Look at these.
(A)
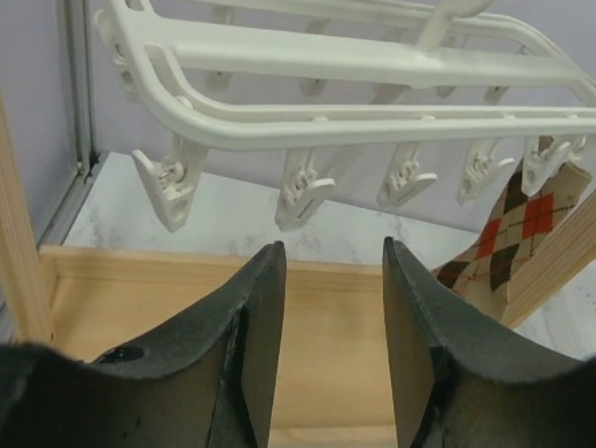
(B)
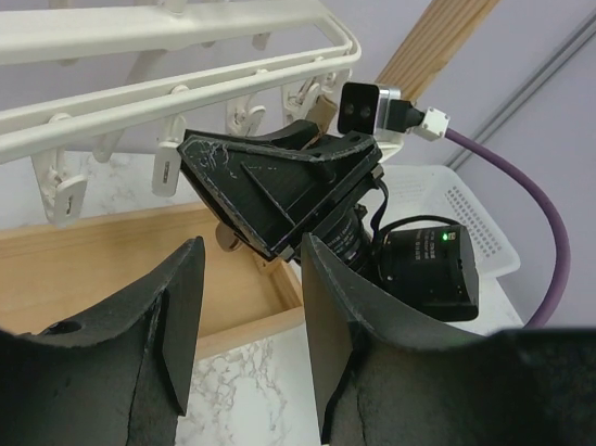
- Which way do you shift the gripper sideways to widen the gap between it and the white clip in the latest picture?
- right
